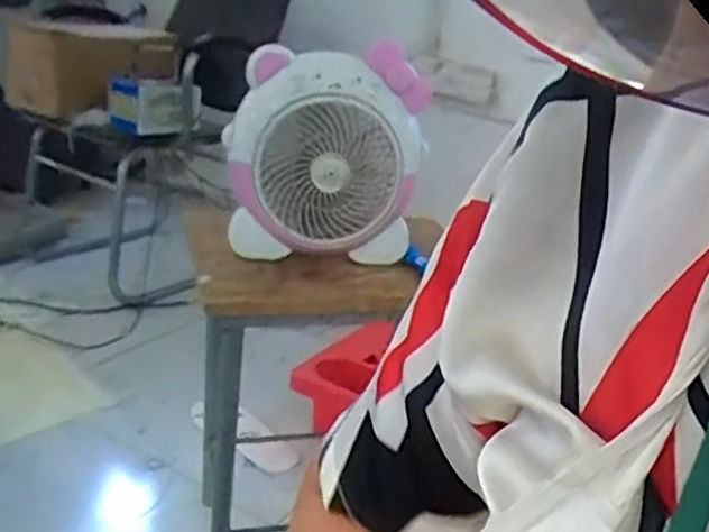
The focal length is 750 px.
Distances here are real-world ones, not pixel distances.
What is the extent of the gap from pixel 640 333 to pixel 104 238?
2.223 metres

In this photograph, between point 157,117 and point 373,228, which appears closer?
point 373,228

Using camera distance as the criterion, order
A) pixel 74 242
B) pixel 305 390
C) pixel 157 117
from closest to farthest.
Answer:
pixel 305 390, pixel 157 117, pixel 74 242

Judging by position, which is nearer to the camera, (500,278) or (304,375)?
(500,278)

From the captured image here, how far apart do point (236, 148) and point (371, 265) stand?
0.249 meters

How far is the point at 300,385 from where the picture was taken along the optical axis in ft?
4.794

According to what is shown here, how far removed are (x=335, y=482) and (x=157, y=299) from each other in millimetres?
1736

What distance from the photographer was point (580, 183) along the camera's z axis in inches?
9.96

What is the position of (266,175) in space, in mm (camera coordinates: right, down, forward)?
(-111, -114, 944)

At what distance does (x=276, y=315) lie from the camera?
2.938 ft

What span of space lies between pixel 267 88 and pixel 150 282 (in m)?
1.254

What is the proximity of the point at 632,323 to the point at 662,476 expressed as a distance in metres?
0.044

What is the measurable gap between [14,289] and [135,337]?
1.630 ft

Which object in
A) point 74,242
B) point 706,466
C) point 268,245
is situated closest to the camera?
point 706,466

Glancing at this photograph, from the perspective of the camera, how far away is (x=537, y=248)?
0.255 metres

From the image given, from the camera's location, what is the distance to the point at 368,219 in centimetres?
100.4

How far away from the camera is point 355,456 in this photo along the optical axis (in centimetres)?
35.7

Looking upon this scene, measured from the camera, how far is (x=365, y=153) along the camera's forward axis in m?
0.956

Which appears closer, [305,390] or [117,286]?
[305,390]

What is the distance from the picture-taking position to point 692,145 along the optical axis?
0.223m

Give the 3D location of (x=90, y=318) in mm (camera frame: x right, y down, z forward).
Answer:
(-669, 132, 1900)

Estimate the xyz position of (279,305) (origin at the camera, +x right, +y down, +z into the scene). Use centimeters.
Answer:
(-8.9, 4.8, 89.6)

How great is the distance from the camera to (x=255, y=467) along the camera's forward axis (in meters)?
1.347
